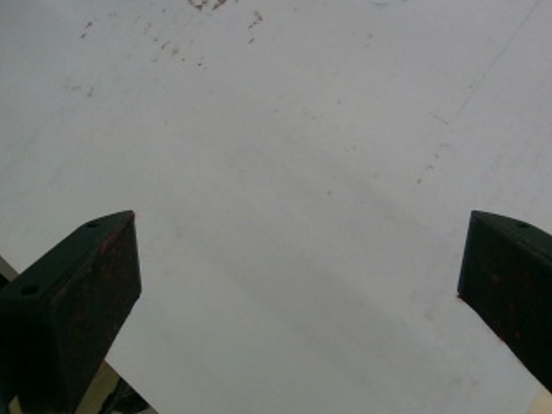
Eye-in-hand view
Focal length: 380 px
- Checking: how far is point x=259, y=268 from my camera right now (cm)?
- Approx. 24.8 centimeters
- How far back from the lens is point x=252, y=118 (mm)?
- Approx. 277 millimeters
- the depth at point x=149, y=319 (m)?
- Approx. 0.243 meters
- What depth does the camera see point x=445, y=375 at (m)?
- Approx. 0.226 meters
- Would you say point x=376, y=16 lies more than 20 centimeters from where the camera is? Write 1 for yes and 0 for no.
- 1
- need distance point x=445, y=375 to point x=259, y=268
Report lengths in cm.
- Approx. 13.0 centimeters
